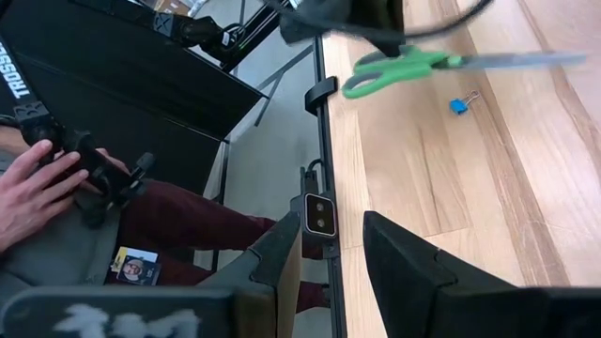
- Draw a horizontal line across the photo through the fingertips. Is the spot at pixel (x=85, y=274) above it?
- No.
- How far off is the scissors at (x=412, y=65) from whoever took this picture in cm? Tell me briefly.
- The scissors at (x=412, y=65) sit 26.5 centimeters from the camera.
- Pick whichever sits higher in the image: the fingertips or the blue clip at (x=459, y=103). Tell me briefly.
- The blue clip at (x=459, y=103) is higher in the image.
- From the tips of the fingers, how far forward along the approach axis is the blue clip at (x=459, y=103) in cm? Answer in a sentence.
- The approach-axis offset between the TCP and the blue clip at (x=459, y=103) is 19.0 centimeters.
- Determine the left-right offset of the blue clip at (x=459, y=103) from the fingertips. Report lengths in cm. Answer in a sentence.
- The TCP must translate sideways to align with the blue clip at (x=459, y=103), by 13.6 centimeters to the right.
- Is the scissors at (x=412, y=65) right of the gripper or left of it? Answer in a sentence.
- The lateral correction needed for the scissors at (x=412, y=65) is to the right.
